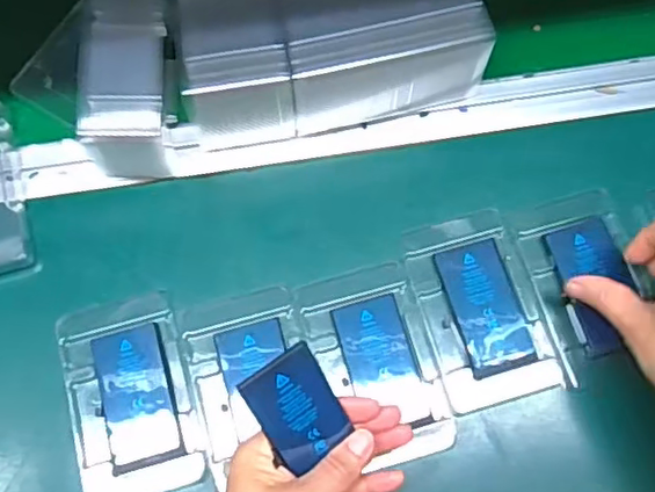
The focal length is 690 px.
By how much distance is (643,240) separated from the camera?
42.4cm

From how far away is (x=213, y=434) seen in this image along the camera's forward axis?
443 millimetres

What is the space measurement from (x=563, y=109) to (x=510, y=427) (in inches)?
9.53

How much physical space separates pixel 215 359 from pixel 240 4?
237 mm

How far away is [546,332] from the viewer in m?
0.465

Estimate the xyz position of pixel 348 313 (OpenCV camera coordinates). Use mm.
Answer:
(14, 46, 466)

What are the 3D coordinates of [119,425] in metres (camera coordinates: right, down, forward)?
(-0.133, 0.115, 0.444)

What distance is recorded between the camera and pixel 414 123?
0.521 metres

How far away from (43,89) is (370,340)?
0.311m

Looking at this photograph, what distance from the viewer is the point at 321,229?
488 millimetres

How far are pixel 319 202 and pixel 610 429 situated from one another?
24.4 centimetres

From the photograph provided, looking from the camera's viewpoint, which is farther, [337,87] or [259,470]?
[337,87]

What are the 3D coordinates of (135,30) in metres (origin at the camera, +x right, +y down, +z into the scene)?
(-0.124, -0.139, 0.446)

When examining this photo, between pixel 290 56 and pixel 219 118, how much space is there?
8.6 centimetres

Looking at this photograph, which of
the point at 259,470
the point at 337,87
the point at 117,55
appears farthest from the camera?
the point at 337,87

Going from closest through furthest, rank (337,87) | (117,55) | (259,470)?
1. (259,470)
2. (117,55)
3. (337,87)

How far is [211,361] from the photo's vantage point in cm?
45.6

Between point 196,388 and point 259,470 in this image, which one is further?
point 196,388

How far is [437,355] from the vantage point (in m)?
0.458

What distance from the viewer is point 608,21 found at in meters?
0.894

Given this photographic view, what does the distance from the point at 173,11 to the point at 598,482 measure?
0.414 m

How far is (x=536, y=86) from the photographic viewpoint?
531 millimetres
